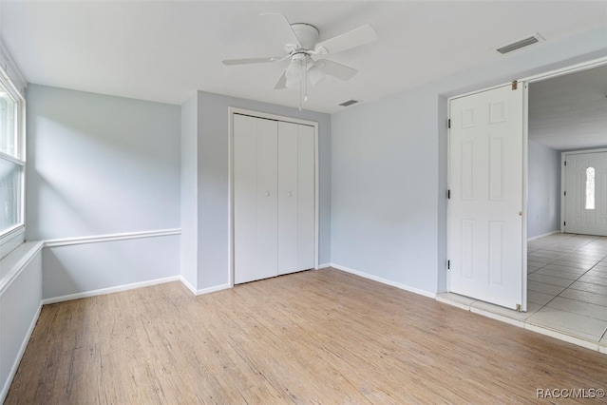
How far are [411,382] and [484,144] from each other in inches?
95.1

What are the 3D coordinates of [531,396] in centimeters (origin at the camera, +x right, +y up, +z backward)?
(138, -117, -178)

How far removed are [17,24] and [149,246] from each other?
103 inches

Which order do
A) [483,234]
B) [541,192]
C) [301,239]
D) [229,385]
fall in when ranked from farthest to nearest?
1. [541,192]
2. [301,239]
3. [483,234]
4. [229,385]

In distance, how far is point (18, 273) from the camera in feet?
7.26

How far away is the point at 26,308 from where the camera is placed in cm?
249

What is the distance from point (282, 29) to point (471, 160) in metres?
2.35

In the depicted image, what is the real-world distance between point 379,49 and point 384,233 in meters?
2.25

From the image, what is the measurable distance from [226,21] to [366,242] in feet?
10.3

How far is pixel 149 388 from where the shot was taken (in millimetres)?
1899

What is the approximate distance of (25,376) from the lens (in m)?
2.00

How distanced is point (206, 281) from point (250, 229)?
85cm

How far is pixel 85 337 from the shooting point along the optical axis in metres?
2.55

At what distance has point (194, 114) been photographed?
3.62 meters

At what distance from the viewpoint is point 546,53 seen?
8.08ft

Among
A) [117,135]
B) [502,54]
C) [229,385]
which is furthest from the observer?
[117,135]

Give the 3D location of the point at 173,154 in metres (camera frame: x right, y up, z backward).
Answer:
(-1.79, 0.66, -4.04)

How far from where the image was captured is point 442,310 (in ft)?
9.96

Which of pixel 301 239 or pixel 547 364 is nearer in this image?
pixel 547 364

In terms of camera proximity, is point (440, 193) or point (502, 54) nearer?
point (502, 54)

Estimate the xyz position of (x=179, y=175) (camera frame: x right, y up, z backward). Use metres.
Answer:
(-1.73, 0.38, -4.09)

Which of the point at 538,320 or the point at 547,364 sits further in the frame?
the point at 538,320

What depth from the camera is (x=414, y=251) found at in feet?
11.6
